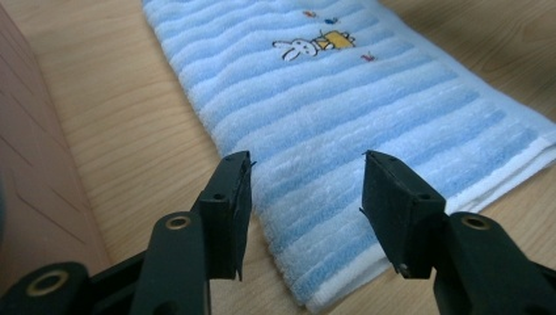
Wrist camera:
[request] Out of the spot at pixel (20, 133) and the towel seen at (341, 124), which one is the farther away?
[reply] The towel seen at (341, 124) is more distant.
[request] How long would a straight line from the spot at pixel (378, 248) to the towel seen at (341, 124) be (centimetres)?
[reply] Just about 6.4 cm.
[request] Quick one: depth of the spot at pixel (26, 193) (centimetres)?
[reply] I'd estimate 8.4 cm.
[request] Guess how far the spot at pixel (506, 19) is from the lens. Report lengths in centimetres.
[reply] Estimated at 22.9 cm.
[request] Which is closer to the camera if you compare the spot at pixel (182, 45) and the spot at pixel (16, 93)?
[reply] The nearer one is the spot at pixel (16, 93).
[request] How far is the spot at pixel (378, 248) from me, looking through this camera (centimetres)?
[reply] About 11.7 cm.
